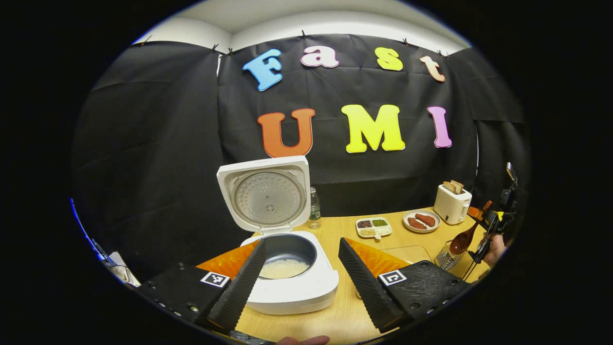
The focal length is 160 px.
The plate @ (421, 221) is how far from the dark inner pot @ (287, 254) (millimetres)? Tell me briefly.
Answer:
Looks like 596 millimetres.
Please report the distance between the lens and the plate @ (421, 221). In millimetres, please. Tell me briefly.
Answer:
I'd say 529 millimetres.
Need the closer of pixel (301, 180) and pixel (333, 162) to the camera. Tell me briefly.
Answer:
That's pixel (301, 180).
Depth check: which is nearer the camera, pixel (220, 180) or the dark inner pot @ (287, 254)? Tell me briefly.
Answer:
Pixel (220, 180) is closer to the camera.
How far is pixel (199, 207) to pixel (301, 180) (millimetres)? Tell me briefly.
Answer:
It's about 643 millimetres.
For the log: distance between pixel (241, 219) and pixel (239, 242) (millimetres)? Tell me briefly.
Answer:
Around 625 millimetres, point to point.
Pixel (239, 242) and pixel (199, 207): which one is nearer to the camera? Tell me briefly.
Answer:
That's pixel (199, 207).
